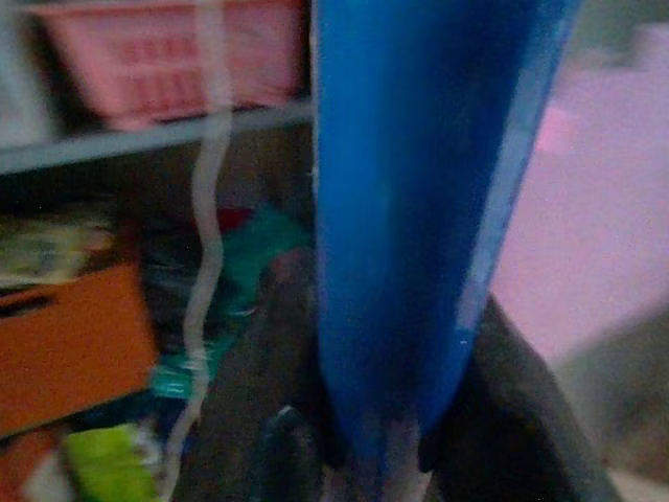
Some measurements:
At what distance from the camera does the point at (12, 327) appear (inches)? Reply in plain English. The depth is 20.2 in.
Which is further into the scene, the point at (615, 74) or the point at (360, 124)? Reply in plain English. The more distant is the point at (615, 74).
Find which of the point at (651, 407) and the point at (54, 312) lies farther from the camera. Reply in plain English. Farther: the point at (651, 407)
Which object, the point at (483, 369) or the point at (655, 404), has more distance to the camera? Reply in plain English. The farther one is the point at (655, 404).
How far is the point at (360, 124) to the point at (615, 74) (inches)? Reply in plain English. It comes to 19.8 in.
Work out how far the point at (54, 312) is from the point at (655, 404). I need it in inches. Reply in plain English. Looks like 44.2 in.
